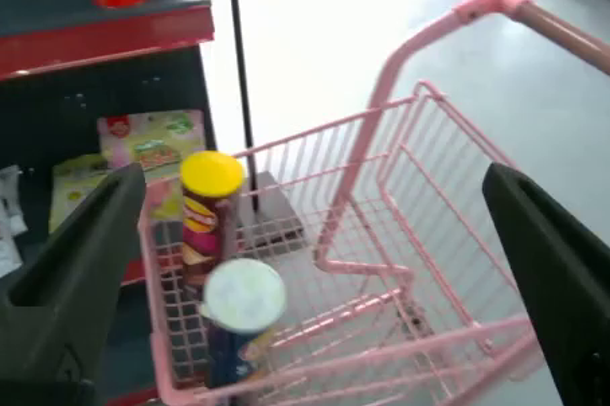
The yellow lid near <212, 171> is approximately 0.064 meters in width.
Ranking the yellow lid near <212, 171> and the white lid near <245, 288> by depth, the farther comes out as the yellow lid.
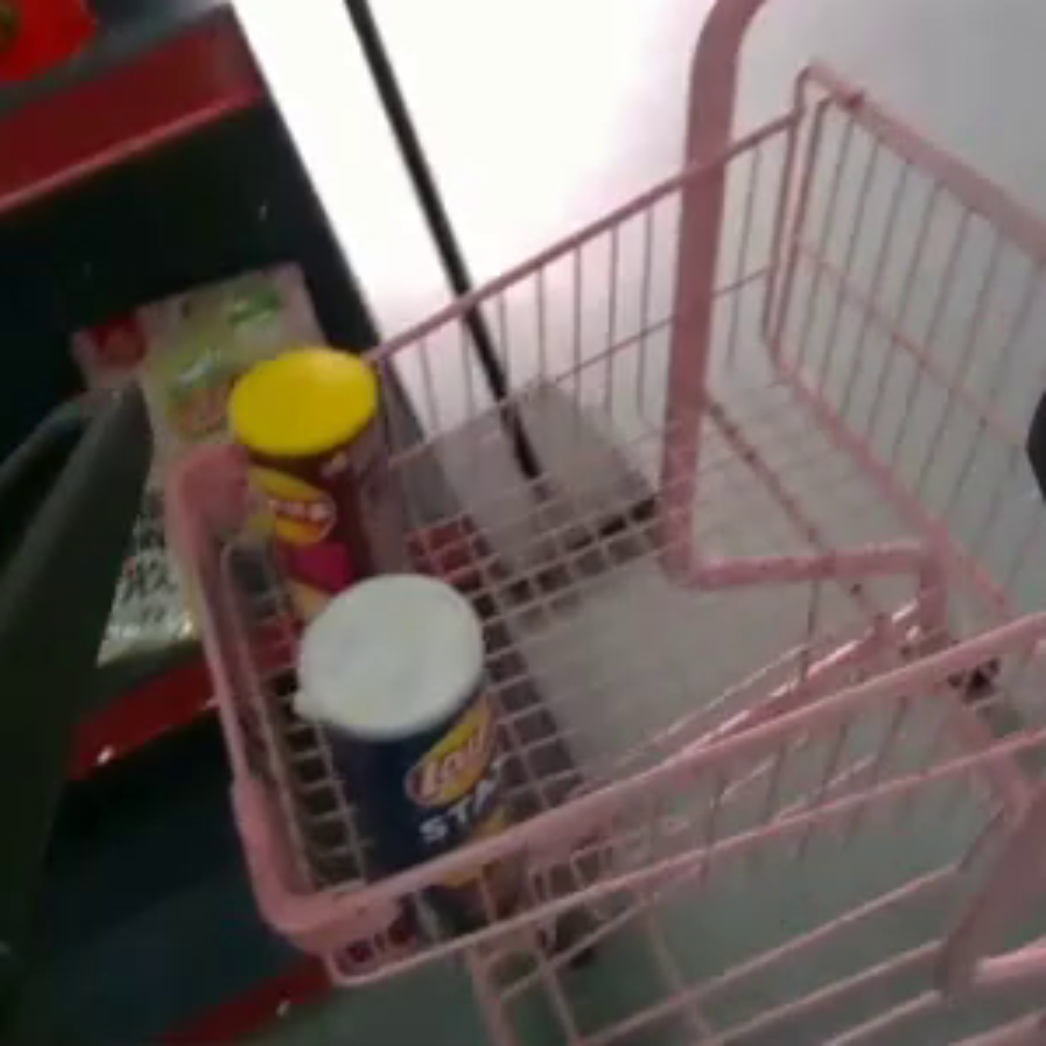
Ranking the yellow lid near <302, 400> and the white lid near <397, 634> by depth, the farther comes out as the yellow lid.
